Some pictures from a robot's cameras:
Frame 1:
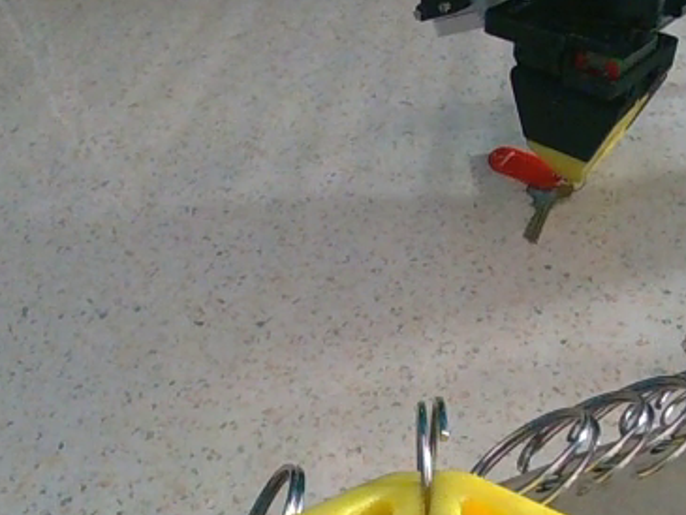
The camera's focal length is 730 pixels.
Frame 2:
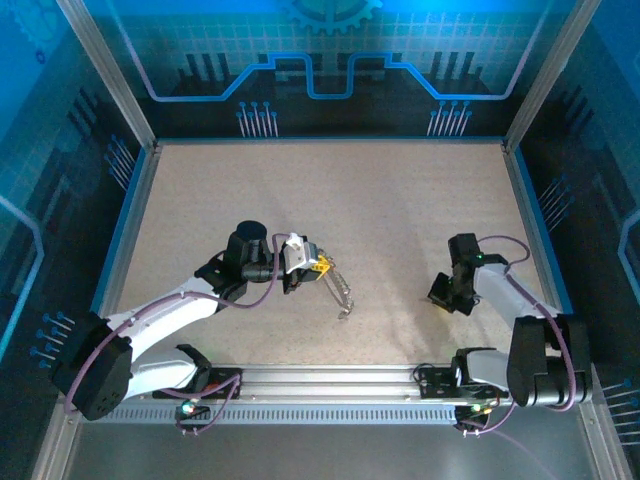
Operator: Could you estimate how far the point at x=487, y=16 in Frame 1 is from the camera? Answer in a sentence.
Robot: From where the picture was taken, the point at x=487, y=16 in Frame 1 is about 31.8 centimetres away.
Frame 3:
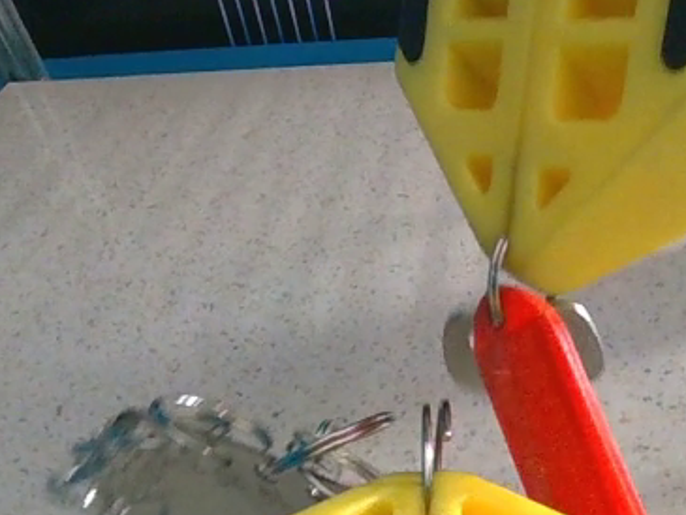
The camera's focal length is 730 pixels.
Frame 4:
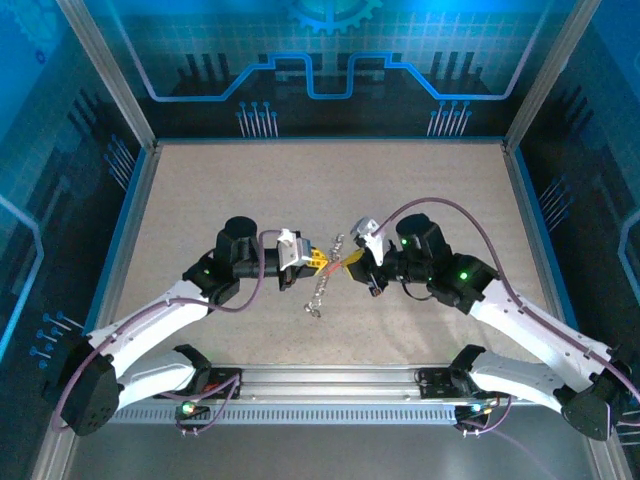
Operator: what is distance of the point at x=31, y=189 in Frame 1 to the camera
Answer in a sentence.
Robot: The point at x=31, y=189 in Frame 1 sits 47.3 centimetres from the camera.
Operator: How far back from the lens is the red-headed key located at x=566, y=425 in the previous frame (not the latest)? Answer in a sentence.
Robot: From the lens, the red-headed key located at x=566, y=425 in the previous frame (not the latest) is about 9.6 centimetres away.
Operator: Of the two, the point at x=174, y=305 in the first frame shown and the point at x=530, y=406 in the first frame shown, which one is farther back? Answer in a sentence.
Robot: Between the point at x=174, y=305 in the first frame shown and the point at x=530, y=406 in the first frame shown, the greater distance from the camera belongs to the point at x=174, y=305 in the first frame shown.
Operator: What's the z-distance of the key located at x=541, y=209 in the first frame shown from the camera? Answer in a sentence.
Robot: From the lens, the key located at x=541, y=209 in the first frame shown is about 38.6 centimetres away.
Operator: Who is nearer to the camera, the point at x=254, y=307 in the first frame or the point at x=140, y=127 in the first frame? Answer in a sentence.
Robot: Between the point at x=254, y=307 in the first frame and the point at x=140, y=127 in the first frame, the one more in the foreground is the point at x=254, y=307 in the first frame.
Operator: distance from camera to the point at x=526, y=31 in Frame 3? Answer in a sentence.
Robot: Measured from the camera, the point at x=526, y=31 in Frame 3 is 9.9 centimetres away.
